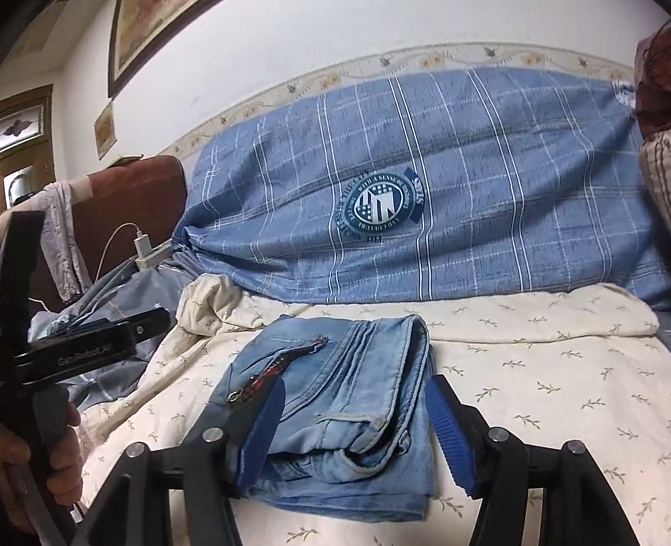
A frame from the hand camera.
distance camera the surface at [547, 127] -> Roughly 0.346 m.
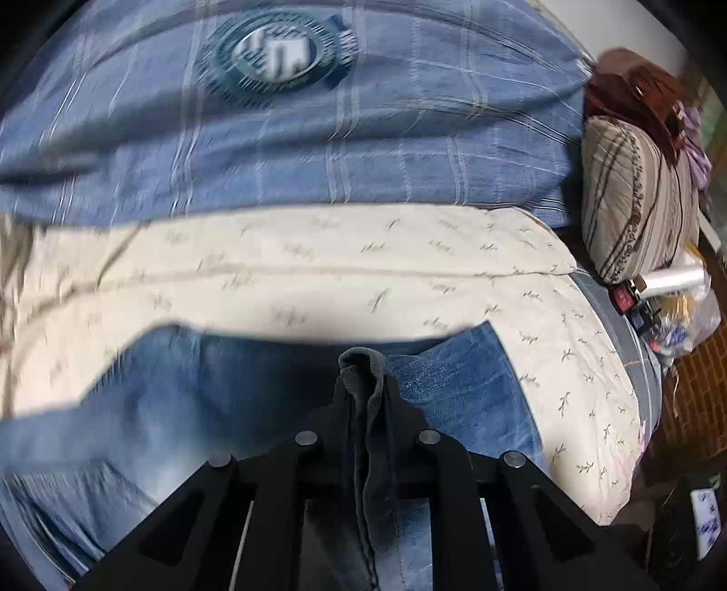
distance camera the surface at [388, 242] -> Roughly 0.259 m.
